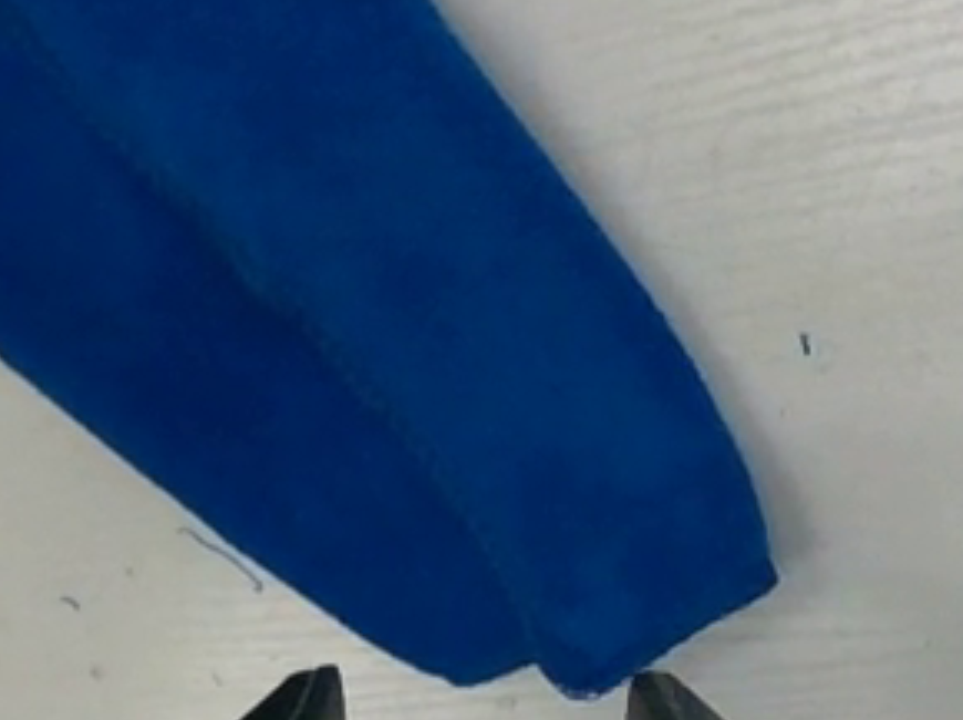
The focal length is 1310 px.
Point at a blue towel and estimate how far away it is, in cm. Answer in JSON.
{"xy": [147, 114], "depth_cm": 25.4}
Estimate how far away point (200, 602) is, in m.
0.299
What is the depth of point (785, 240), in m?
0.242
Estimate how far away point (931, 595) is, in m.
0.246
